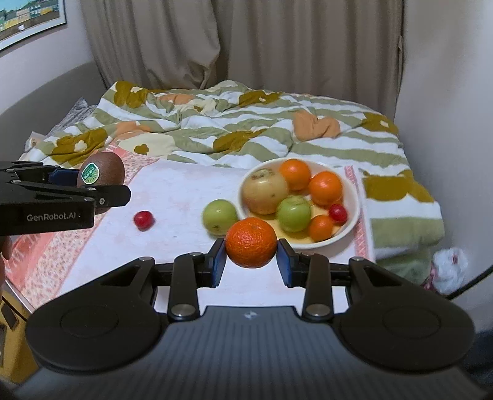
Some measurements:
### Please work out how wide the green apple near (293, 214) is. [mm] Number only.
50

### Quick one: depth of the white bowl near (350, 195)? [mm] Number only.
361

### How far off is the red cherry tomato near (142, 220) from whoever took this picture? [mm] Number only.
352

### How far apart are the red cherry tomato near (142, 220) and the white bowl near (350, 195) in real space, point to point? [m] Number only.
0.349

